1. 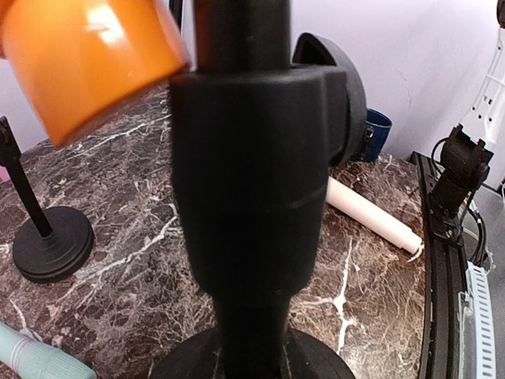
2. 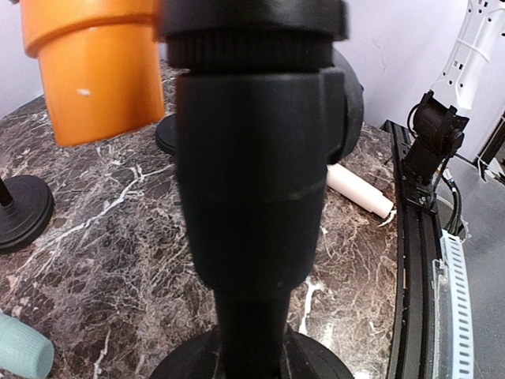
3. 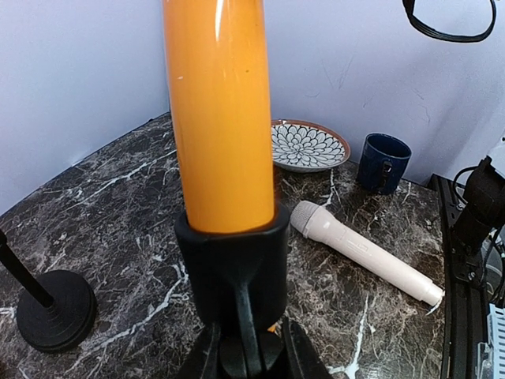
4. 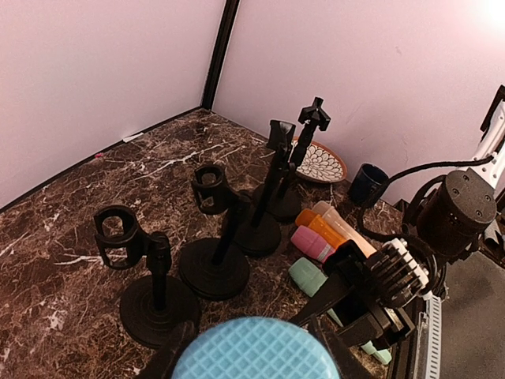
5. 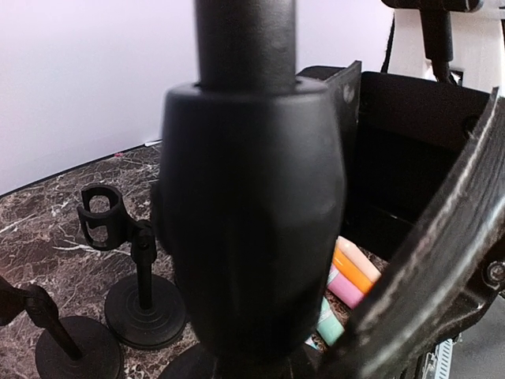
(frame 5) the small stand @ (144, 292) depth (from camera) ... 28.0cm
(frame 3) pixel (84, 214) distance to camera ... 38.4cm
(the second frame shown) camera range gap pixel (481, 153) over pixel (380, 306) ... 28.2cm
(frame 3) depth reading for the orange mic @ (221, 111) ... 6.9cm
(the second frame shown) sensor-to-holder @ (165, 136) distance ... 36.4cm
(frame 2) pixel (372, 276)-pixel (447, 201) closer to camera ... pixel (372, 276)
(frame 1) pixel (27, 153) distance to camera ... 40.4cm
